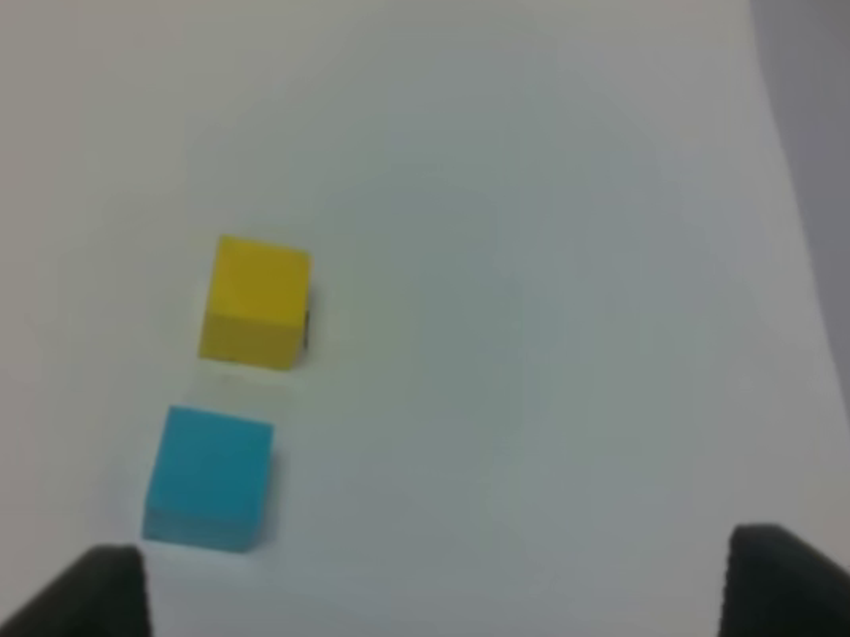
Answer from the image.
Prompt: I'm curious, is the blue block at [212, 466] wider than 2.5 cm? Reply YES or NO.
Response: YES

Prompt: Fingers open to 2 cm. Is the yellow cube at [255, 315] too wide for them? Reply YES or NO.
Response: YES

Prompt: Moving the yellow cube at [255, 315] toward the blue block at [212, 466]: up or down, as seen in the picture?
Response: down

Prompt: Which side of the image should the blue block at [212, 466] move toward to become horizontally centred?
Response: right

